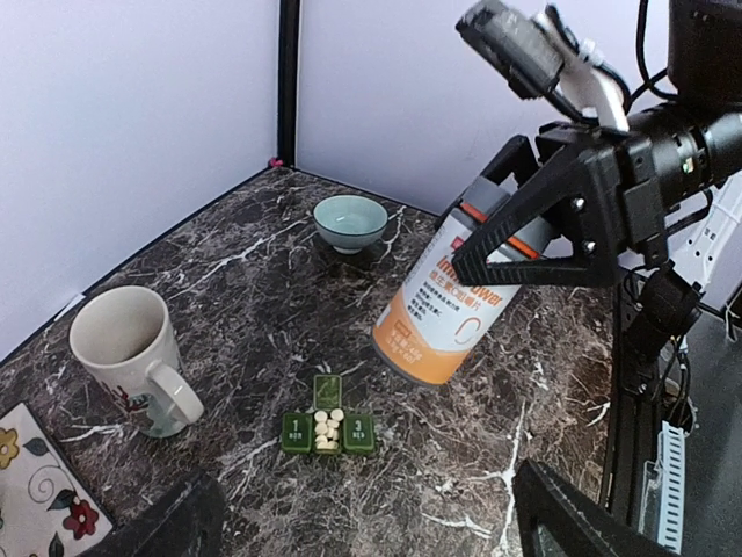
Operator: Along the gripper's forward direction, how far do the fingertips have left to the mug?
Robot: 8.4 inches.
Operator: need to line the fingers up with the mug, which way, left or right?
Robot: Left.
